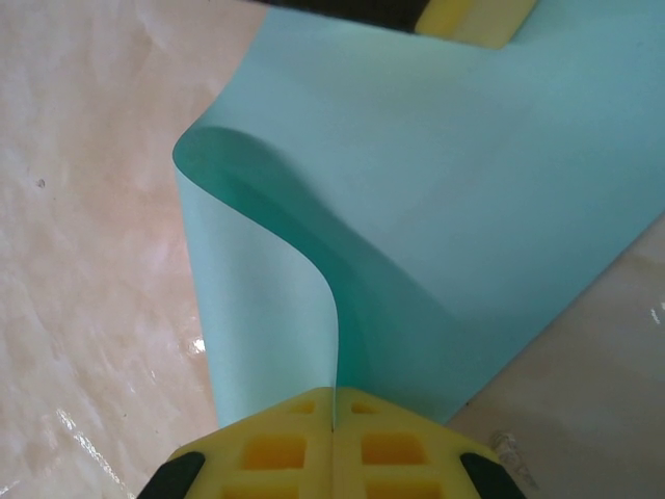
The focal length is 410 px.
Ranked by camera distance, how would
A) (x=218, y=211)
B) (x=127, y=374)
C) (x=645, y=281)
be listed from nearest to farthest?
(x=645, y=281), (x=218, y=211), (x=127, y=374)

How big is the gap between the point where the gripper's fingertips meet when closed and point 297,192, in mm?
52

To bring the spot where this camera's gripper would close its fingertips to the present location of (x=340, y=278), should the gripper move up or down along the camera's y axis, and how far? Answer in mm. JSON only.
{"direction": "up", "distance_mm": 30}

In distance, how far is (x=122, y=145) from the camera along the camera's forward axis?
0.132 m

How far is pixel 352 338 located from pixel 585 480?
53 mm

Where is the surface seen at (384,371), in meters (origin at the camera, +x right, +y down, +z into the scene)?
(0.012, 0.027, 0.093)

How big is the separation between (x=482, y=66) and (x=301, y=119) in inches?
1.66

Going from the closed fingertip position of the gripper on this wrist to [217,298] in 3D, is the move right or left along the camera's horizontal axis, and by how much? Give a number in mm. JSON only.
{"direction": "left", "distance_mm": 33}

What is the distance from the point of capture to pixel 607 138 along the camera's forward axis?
71 mm

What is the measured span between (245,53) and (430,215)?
6.5 centimetres

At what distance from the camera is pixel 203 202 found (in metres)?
0.112

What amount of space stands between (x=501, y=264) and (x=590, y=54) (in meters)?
0.040

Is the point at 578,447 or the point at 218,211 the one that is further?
the point at 218,211

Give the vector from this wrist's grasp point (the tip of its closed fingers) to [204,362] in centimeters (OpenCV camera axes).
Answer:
(-3.9, -0.3, 2.7)

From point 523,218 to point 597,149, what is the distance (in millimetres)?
17

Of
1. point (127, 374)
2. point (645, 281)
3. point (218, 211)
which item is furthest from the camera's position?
point (127, 374)

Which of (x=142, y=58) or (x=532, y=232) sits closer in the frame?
(x=532, y=232)

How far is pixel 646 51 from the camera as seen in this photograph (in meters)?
0.068

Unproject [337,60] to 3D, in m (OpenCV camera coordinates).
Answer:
(0.001, -0.045, 0.094)

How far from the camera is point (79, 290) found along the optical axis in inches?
5.83

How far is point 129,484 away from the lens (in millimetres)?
141

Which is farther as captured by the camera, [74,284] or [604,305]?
[74,284]

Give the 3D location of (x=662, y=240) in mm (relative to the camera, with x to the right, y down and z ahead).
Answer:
(56, -2, 69)

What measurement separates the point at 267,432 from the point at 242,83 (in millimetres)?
85

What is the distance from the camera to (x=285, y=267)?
0.335 ft

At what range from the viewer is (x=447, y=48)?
0.083 meters

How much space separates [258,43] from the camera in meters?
0.104
